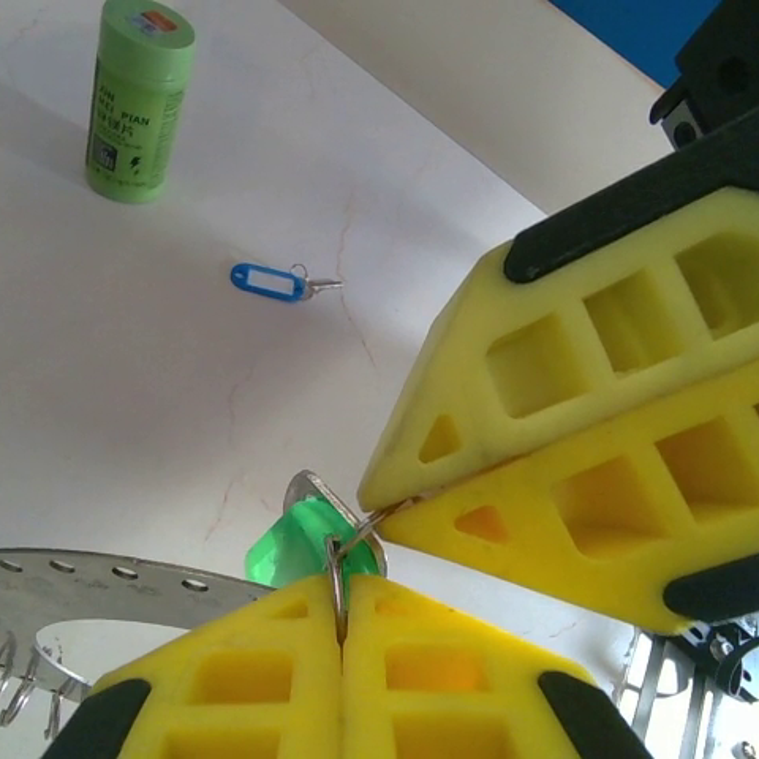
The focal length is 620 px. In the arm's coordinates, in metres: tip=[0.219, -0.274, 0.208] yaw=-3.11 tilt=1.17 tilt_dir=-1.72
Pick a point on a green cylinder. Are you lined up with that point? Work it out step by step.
Green cylinder: at (146, 40)
Going straight down, the gripper lands at: (345, 610)
Offset right in the image ≈ -0.075 m
Offset up in the image ≈ 0.307 m
Image right, in the arm's axes = (cos(yaw), sin(yaw)) = (cos(-3.11), sin(-3.11)) = (-1.000, -0.032)
Image up, in the arm's axes = (-sin(yaw), cos(yaw)) = (0.032, -1.000)
Move = offset right × image right + offset up × image up = -0.075 × (-1.000, -0.032) + 0.307 × (0.032, -1.000) = (0.085, -0.305) m
Goal = tip + move = (0.219, -0.274) + (0.085, -0.305) = (0.304, -0.579) m
Distance to move = √(0.085² + (-0.305)²) = 0.317 m
Lined up (within 0.02 m)? 0.317 ≥ 0.02, so no
